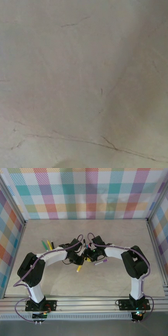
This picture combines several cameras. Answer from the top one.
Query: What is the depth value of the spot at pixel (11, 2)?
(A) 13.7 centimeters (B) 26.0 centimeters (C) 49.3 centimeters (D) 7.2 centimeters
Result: (A) 13.7 centimeters
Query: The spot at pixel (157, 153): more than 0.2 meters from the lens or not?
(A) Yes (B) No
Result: (B) No
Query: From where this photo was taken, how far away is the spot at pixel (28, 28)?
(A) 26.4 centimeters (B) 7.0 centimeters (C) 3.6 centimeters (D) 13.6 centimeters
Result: (D) 13.6 centimeters
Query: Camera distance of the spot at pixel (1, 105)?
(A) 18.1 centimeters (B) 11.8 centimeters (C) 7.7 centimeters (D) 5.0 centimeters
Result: (A) 18.1 centimeters
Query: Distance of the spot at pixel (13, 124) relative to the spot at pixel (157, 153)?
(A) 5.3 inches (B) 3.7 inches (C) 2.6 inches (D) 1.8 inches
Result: (B) 3.7 inches
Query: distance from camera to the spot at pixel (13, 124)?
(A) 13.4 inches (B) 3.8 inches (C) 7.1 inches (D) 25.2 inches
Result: (C) 7.1 inches
